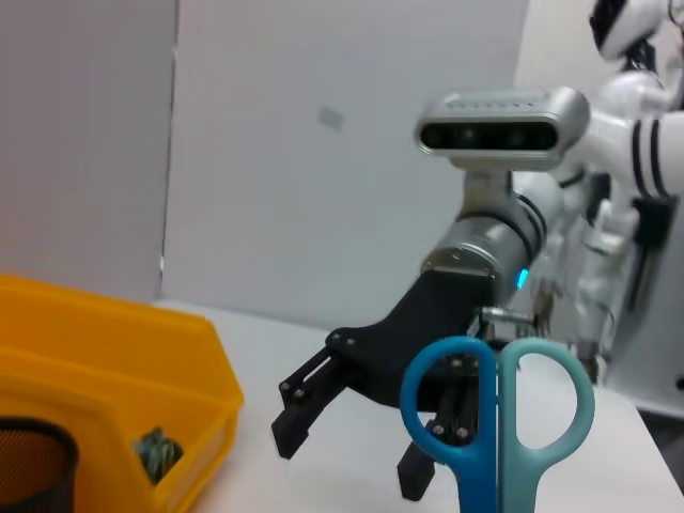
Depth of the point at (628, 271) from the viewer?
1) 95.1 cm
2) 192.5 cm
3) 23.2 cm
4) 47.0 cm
2) 192.5 cm
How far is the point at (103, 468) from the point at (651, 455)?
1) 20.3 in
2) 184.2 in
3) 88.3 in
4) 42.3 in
1) 20.3 in
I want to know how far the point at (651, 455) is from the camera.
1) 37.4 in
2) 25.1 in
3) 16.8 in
2) 25.1 in
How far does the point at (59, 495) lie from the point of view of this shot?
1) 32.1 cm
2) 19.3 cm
1) 32.1 cm
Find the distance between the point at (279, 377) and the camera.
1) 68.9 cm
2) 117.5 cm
1) 68.9 cm
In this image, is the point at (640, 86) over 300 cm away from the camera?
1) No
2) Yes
1) No
